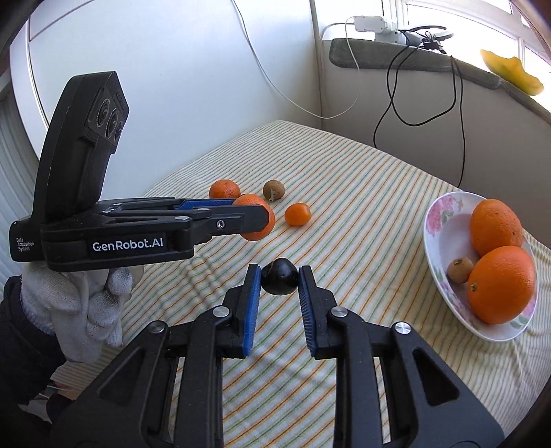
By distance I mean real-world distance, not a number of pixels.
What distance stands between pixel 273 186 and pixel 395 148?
0.383 m

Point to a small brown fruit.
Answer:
[459, 270]

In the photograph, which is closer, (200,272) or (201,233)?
(201,233)

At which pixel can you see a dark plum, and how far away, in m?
[279, 280], 0.110 m

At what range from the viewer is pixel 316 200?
9.85 inches

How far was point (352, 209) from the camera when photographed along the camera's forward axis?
0.754 feet

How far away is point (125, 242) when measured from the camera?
0.204 ft

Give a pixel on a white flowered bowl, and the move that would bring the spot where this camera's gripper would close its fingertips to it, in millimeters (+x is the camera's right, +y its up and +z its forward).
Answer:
[434, 220], offset (154, 34, 38)

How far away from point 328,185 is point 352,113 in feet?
1.134

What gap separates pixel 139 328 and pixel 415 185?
0.368 metres

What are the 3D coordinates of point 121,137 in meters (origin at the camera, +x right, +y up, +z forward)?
(-0.254, 0.132, 0.260)

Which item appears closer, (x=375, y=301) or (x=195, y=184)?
(x=375, y=301)

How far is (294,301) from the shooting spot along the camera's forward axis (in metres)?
0.165

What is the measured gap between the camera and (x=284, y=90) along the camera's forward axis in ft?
1.446

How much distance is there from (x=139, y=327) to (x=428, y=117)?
0.591m

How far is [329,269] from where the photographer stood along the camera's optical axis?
0.183 m

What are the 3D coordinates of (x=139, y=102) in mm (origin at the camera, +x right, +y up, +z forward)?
(-222, 187, 254)

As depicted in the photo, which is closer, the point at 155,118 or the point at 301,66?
the point at 155,118

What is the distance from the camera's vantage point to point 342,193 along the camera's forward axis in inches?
9.85

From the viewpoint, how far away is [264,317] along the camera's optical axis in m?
0.157
